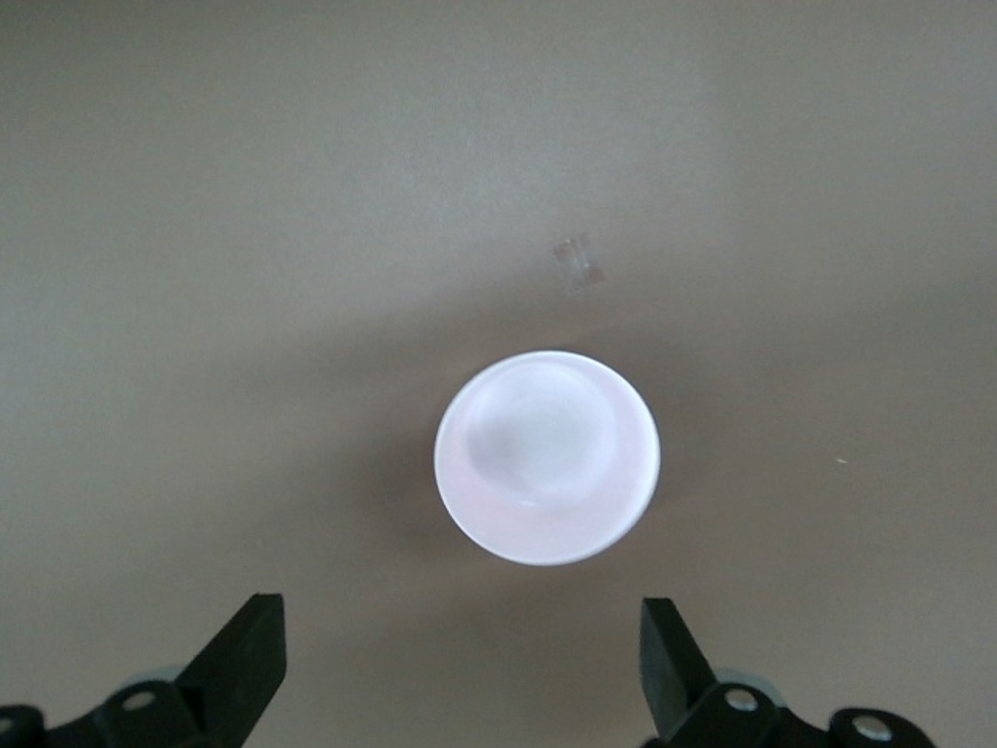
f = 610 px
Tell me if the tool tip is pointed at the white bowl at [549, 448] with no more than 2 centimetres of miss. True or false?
false
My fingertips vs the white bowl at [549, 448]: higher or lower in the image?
The fingertips are lower in the image.
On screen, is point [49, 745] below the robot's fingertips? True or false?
True.
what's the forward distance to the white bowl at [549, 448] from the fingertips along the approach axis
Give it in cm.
20.3 centimetres in the pointing direction.
